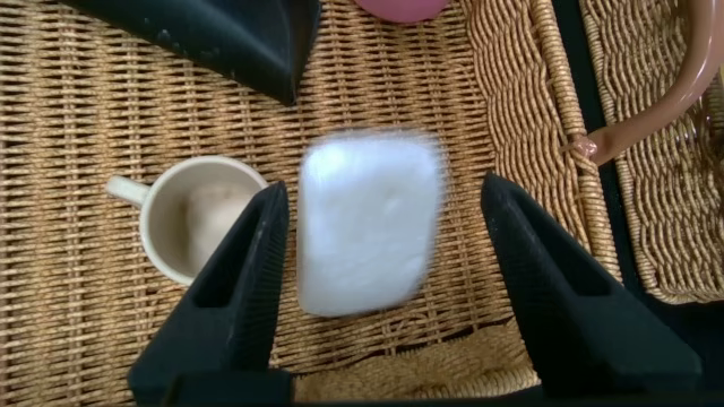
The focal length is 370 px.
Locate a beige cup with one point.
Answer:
(192, 215)

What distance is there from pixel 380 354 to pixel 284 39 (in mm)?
166

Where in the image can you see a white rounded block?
(368,224)

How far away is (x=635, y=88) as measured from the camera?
244mm

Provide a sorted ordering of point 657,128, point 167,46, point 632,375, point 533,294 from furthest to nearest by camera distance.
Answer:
point 167,46 > point 657,128 > point 533,294 > point 632,375

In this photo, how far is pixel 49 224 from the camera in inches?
6.60

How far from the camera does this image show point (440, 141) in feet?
0.736

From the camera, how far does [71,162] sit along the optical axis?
174mm

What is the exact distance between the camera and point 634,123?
154mm

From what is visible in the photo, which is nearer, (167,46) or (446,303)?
(167,46)

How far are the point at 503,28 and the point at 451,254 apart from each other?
13.3 centimetres

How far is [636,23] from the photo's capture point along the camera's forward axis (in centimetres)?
24.0

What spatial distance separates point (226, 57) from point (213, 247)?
0.303ft

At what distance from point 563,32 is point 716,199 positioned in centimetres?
14.9

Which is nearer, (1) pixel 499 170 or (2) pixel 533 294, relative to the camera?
(2) pixel 533 294

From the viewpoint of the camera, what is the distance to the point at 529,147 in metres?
0.201

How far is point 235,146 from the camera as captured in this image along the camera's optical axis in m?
0.196

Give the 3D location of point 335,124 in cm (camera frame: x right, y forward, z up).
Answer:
(-1.1, 21.0, 4.4)

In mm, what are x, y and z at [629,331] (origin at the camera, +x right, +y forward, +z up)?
(52, 68, -24)
